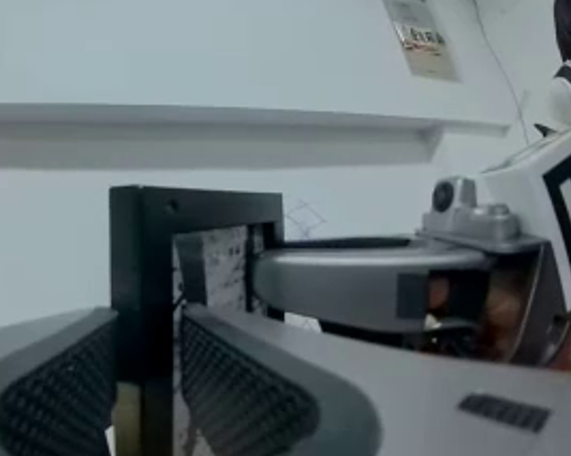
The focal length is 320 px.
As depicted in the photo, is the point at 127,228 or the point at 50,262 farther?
the point at 50,262

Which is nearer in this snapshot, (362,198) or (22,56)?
(22,56)

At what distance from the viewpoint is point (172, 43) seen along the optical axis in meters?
0.775

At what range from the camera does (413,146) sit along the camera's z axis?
139.4cm

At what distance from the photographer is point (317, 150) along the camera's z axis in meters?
1.145

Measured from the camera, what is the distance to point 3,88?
1.756 ft

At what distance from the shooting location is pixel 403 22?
1334 mm

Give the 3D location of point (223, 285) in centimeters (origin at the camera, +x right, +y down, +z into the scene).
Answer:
(-2.4, 2.4, 13.6)

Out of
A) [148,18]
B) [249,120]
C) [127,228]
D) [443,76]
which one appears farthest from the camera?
[443,76]

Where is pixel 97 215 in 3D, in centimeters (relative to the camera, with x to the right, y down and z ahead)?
(-50.4, -1.9, 78.6)

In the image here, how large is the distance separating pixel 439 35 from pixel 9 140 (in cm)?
187.9

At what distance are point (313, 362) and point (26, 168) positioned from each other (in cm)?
94.0

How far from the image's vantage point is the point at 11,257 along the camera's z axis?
66.5cm

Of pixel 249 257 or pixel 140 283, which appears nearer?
pixel 140 283

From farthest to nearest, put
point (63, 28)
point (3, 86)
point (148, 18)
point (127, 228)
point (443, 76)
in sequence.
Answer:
point (443, 76)
point (148, 18)
point (63, 28)
point (3, 86)
point (127, 228)

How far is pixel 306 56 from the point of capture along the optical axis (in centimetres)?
100.8

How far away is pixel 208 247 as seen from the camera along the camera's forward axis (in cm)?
12.4

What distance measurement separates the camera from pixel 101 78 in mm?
669

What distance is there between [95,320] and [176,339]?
31 mm

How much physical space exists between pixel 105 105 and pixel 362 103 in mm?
837

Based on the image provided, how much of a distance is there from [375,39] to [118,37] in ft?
3.211

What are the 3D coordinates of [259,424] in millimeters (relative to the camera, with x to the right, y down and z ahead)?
(-4, 54, 88)

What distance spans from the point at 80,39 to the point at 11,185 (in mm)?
468
